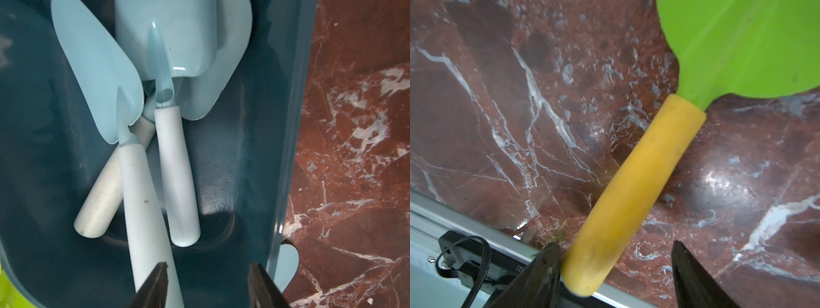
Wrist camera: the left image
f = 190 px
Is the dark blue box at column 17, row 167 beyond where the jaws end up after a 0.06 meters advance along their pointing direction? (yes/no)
no
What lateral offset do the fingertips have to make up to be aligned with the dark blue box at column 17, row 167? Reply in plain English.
Should be 0.124 meters left.
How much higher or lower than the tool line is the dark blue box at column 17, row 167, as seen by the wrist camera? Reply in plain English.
A correction of 0.031 meters up.
